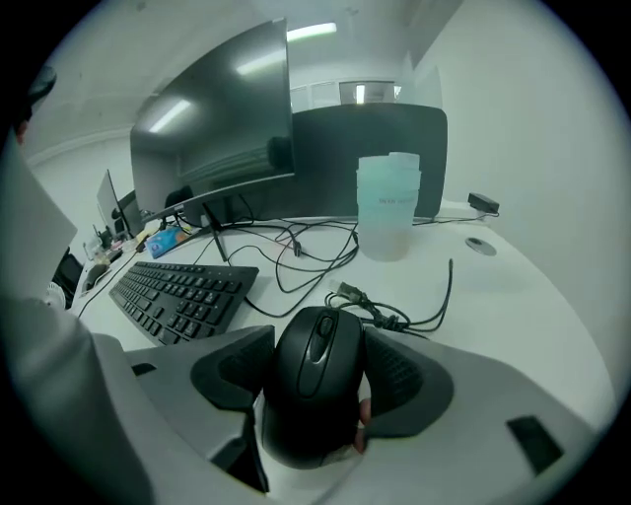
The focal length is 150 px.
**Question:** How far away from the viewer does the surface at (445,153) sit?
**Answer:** Approximately 258 millimetres.

